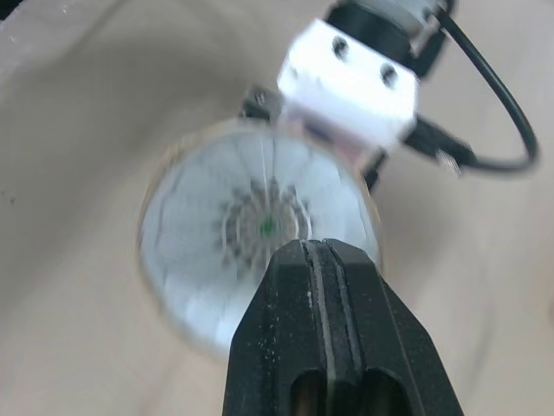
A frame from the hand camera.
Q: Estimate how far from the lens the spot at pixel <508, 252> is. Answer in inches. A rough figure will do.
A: Approximately 11 inches
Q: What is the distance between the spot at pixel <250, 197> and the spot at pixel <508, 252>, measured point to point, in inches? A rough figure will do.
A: Approximately 10 inches
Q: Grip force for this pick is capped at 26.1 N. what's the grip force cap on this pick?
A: 26.1 N
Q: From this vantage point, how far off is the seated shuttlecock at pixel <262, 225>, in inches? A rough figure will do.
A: Approximately 5 inches
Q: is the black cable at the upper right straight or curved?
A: It's curved, bending round in a loop.
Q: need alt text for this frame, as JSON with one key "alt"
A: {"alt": "Blurry wrist-camera view of black gripper fingers in front of a round white shuttlecock, with a white bracket and black cable behind"}
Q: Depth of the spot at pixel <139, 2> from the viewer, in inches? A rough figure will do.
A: Approximately 12 inches
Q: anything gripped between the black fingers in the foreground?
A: No, nothing is visibly gripped between them.
